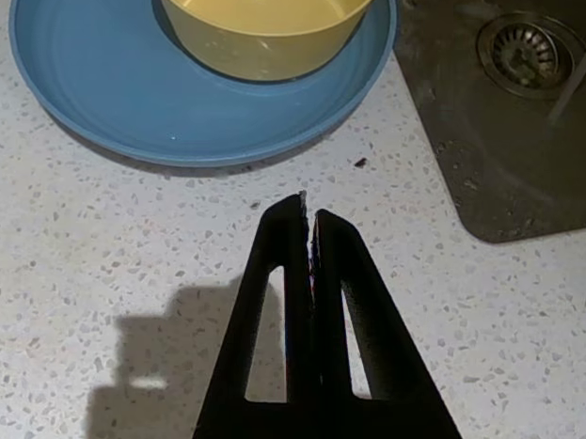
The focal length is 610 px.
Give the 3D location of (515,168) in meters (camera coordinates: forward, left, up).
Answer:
(0.588, -0.206, 0.047)

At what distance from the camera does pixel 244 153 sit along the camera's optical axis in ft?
0.926

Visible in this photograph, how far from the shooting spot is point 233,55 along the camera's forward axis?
298 millimetres

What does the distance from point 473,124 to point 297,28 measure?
314mm

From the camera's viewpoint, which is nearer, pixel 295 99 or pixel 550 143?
pixel 295 99

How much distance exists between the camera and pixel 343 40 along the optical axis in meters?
0.319

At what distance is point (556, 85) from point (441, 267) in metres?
0.430

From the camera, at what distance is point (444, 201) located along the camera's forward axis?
12.18 inches

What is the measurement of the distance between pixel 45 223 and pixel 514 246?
22.4 cm

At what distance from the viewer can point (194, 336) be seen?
10.42 inches

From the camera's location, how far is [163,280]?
27.4 cm

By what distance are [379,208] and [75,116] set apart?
6.14 inches

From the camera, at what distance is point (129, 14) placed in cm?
33.7

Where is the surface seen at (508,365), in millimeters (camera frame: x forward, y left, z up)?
(272, -94, -64)

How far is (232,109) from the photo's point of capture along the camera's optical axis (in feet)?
1.033

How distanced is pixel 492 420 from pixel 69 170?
0.225 metres

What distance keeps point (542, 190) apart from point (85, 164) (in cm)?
43.5

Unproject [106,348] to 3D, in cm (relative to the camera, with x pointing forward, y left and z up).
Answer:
(25.8, 8.1, -5.6)

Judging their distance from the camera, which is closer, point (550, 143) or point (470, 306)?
point (470, 306)

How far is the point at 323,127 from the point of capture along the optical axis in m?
0.289

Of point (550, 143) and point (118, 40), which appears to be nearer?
point (118, 40)
